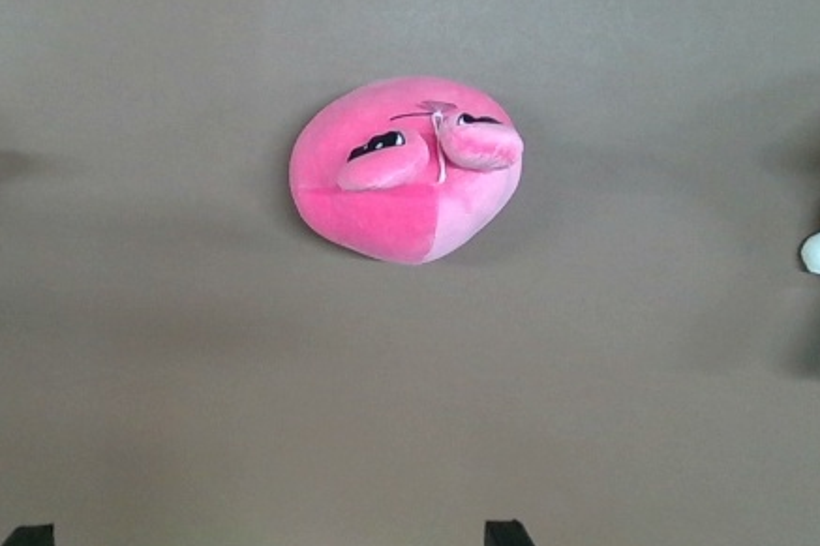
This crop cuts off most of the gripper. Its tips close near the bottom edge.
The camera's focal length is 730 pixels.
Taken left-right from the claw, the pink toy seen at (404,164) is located 7.2 cm to the right.
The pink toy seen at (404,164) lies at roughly 49.8 cm from the camera.
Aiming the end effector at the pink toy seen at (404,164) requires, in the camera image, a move up.
